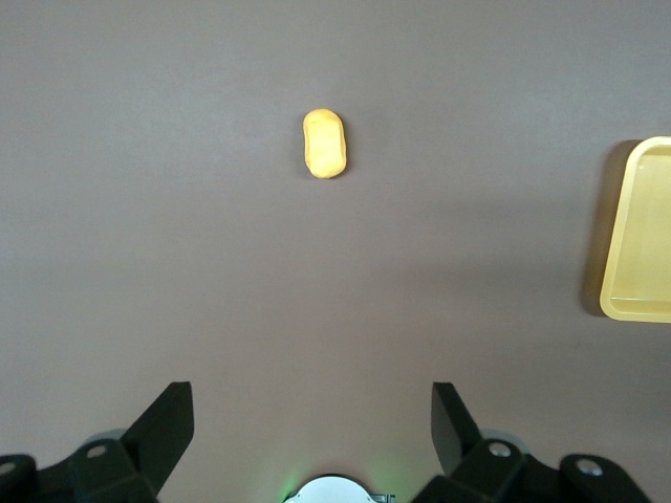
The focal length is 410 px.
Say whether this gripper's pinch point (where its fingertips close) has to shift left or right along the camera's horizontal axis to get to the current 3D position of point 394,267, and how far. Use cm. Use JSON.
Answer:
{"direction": "right", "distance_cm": 9.6}

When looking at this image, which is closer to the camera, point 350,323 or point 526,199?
point 526,199

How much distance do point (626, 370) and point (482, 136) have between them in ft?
1.413

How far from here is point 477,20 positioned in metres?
0.539

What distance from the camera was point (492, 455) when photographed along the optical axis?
102 mm

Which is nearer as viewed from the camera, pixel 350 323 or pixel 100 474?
pixel 100 474

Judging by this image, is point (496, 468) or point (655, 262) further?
point (655, 262)

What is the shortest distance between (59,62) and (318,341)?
0.563 metres

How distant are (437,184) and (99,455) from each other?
0.550 metres

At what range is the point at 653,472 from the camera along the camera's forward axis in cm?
66.3

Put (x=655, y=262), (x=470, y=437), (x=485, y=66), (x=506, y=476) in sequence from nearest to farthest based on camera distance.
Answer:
(x=506, y=476) → (x=470, y=437) → (x=485, y=66) → (x=655, y=262)

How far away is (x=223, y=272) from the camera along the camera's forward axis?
25.20 inches

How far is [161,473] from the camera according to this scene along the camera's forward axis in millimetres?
124

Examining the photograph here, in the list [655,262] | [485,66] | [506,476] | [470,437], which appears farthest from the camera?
[655,262]

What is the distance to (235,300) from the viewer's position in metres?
0.649

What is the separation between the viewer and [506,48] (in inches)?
21.42

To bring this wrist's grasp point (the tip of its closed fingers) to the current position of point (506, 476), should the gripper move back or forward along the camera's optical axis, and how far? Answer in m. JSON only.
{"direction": "back", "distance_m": 0.070}

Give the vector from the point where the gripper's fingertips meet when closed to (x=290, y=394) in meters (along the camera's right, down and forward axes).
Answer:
(-0.070, 0.170, 0.516)

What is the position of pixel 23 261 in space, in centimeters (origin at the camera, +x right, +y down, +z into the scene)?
(-51.6, 0.9, 65.9)

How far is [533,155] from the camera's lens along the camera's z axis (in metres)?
0.572

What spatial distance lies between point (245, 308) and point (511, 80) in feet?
1.685

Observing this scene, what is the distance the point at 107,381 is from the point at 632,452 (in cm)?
88.8

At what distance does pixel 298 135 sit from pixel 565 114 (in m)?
0.374

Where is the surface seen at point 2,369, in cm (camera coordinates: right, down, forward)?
(-59.0, 19.9, 70.8)

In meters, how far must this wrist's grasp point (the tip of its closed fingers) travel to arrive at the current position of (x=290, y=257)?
0.472

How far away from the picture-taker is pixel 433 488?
0.084m

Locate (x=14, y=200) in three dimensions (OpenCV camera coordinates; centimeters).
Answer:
(-51.3, -8.7, 63.6)
